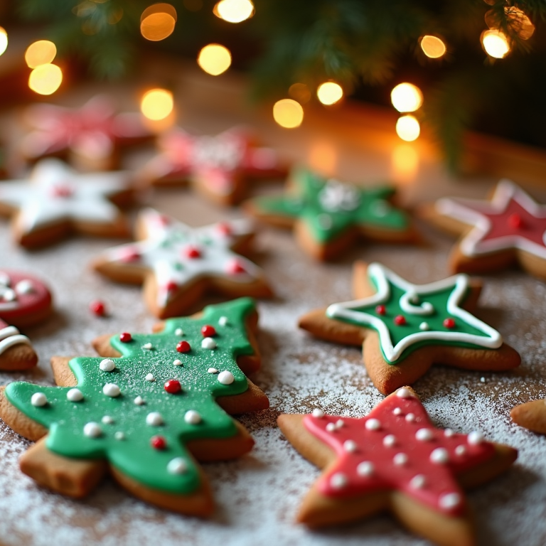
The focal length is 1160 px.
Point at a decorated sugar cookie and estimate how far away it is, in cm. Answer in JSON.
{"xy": [143, 410], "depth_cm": 37.5}
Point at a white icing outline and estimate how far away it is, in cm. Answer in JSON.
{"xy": [411, 291], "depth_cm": 42.6}
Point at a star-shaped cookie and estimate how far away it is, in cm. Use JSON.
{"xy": [412, 328], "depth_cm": 41.1}
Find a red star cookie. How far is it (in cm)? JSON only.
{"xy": [212, 163], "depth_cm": 51.6}
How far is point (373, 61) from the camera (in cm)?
48.7
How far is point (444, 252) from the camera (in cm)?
47.2
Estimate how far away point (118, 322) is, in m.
0.432
